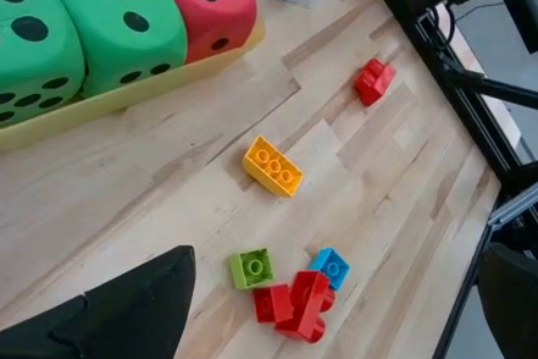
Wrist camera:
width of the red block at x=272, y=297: 33 mm.
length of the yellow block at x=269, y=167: 62 mm.
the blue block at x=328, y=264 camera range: 408 mm.
